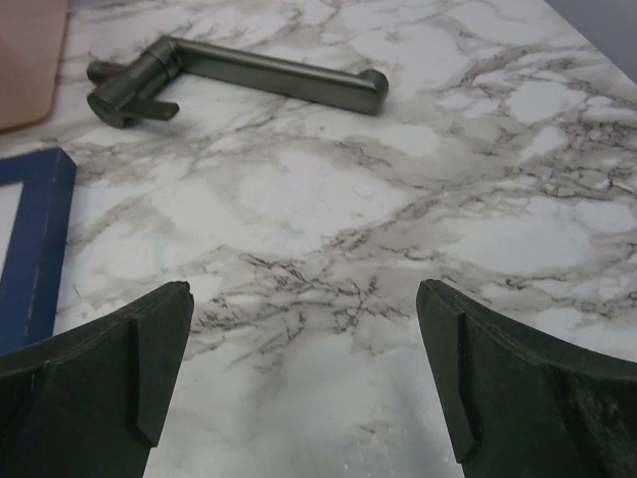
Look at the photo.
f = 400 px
Please estimate how far the spot at pixel (x=393, y=129) lies from the spot at pixel (x=114, y=444). Measure in inches. Leave out the unit. 9.7
How far does the camera sit from the spot at pixel (x=580, y=423) in inches? Leave out the unit. 2.3
Tell me the distance between the camera and the spot at pixel (x=414, y=80). Measure in inches. Leave out the unit. 12.1
Depth estimate for the spot at pixel (x=402, y=316), please. Measure in inches. Leave out the unit. 8.1
